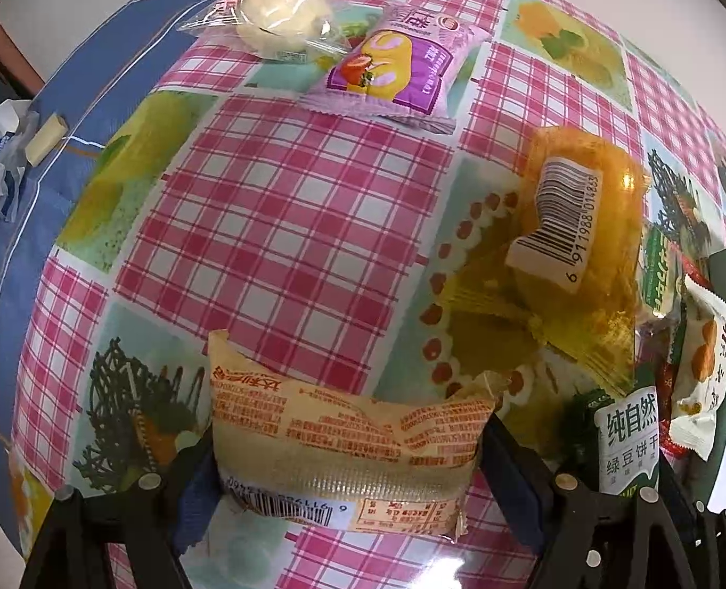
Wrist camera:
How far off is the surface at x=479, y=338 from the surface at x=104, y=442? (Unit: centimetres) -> I get 17.6 cm.
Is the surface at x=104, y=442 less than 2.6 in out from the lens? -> no
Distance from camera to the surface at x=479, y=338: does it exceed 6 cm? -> yes
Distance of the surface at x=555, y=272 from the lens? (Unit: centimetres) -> Maybe 8.5 cm.
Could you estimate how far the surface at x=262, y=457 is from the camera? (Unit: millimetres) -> 73 mm from the camera.
